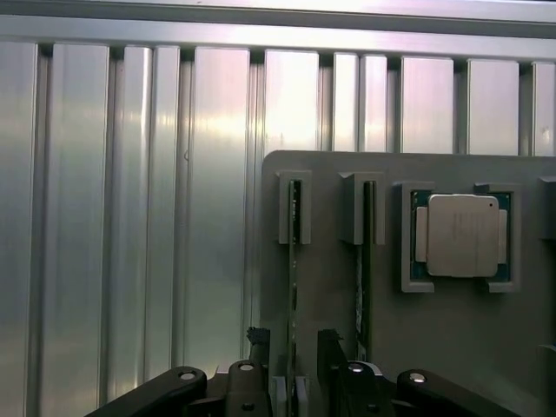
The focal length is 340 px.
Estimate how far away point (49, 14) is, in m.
0.192
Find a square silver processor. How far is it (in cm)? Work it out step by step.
Position in the image: (462, 228)
Endpoints: (462, 195), (462, 276)
Span in the image = 276 − 195 = 81 px
Physical span ≈ 4.2 cm
Distance from the camera = focal length × physical span / span in the image = 340 × 4.2 / 81 = 17.6 cm
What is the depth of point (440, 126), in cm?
19.8
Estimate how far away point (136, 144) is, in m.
0.193
